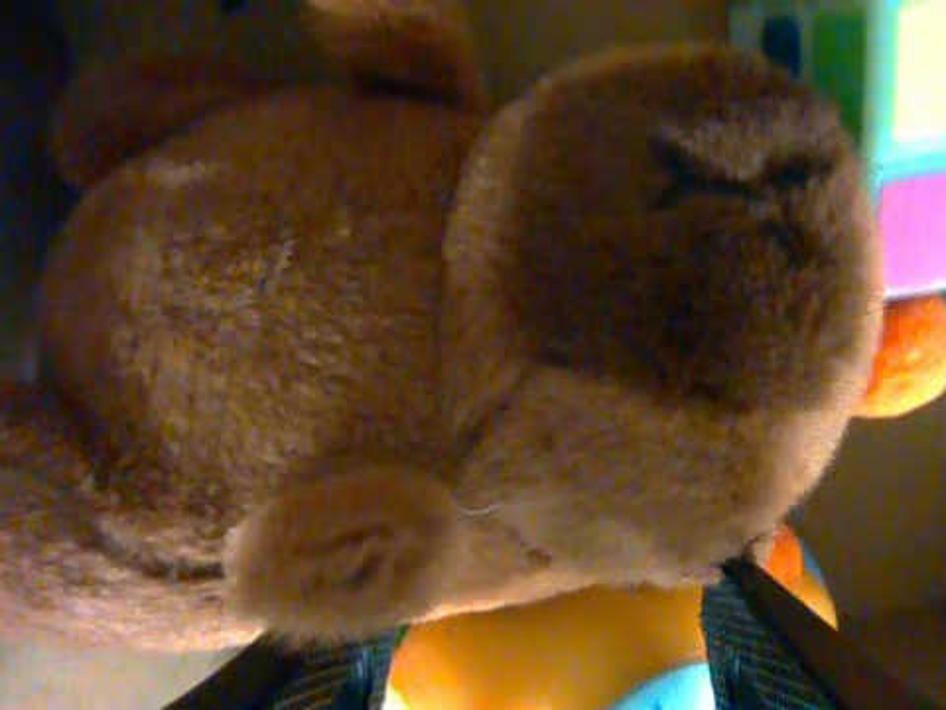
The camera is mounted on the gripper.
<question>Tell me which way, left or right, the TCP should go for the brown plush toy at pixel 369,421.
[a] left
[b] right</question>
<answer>[a] left</answer>
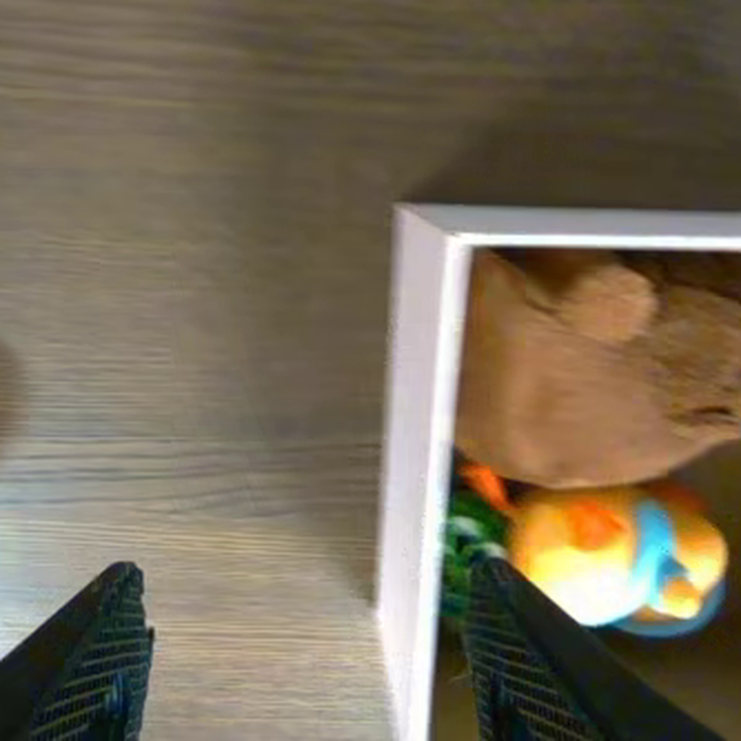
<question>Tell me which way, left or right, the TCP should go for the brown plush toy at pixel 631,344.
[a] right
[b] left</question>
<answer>[a] right</answer>
